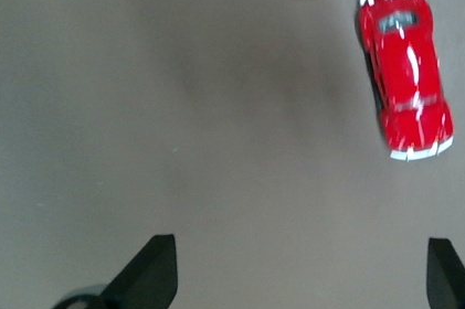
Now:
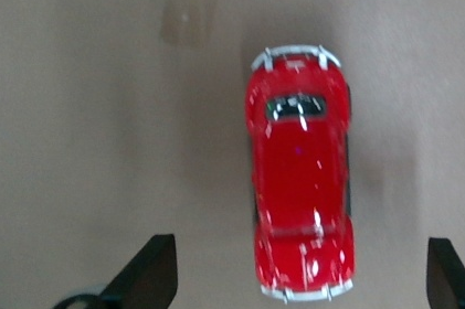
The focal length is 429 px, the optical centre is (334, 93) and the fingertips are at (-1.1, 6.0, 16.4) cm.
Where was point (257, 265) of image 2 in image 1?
[387, 137]
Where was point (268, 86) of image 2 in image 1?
[374, 14]
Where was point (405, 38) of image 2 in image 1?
out of view
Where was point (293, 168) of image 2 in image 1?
[401, 64]
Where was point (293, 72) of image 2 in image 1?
[388, 1]
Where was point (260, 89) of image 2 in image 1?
[369, 17]
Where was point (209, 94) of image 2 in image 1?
[330, 31]
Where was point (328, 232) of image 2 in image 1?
[433, 102]
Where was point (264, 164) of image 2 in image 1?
[381, 66]
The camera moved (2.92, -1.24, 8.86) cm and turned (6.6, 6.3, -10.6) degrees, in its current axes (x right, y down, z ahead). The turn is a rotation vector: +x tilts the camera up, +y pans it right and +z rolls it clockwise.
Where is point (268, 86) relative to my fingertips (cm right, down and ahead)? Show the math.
Same point in image 1: (374, 14)
Lens distortion: small
Without the rotation = (374, 14) rotated by (-6.6, -6.3, 10.6) degrees = (336, 69)
Disparity in x = 336 - 268 = 68 px
Pixels from centre = 336 - 334 = 2 px
Depth = (focal length * move right - pixels from centre * move ahead) / disparity = (429 * 2.92 - 2 * 8.86) / 68 = (1252.68 - 17.72) / 68 = 1234.96 / 68 = 18.2 cm
Right of the camera = (x - centre x) * depth / focal length = (268 - 334) * 18.2 / 429 = -2.8 cm
Down from the camera = (y - centre y) * depth / focal length = (86 - 93) * 18.2 / 429 = -0.3 cm
From the fingertips = (right, down, depth) - fingertips = (-2.8, -0.3, 18.2) - (-1.1, 6.0, 16.4) = (-1.7, -6.3, 1.8) cm
Between the fingers? no
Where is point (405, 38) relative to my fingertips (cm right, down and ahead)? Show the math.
Same point in image 1: out of view, so can't triangulate
Estimated depth: about 20.3 cm
Right of the camera = (x - centre x) * depth / focal length = (405 - 334) * 20.3 / 429 = 3.4 cm
Down from the camera = (y - centre y) * depth / focal length = (38 - 93) * 20.3 / 429 = -2.6 cm
From the fingertips = (right, down, depth) - fingertips = (3.4, -2.6, 20.3) - (-1.1, 6.0, 16.4) = (4.5, -8.6, 3.9) cm
Between the fingers? no
